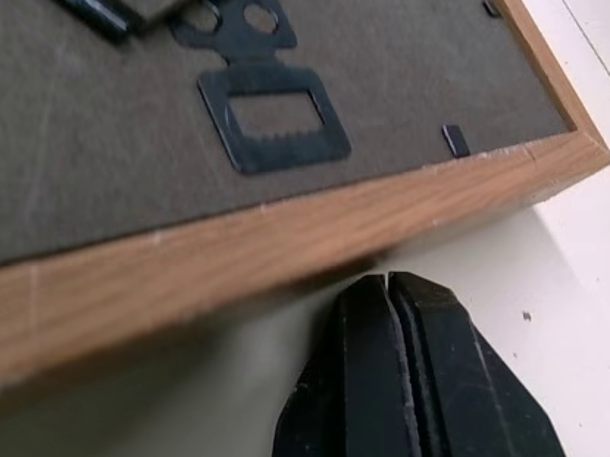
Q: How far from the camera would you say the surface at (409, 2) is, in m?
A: 0.112
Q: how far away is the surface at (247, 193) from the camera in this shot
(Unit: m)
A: 0.073
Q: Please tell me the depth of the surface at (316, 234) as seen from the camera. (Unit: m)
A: 0.074
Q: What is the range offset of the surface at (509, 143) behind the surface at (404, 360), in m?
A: 0.036
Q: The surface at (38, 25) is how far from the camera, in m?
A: 0.068
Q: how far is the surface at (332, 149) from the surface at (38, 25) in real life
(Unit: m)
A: 0.041
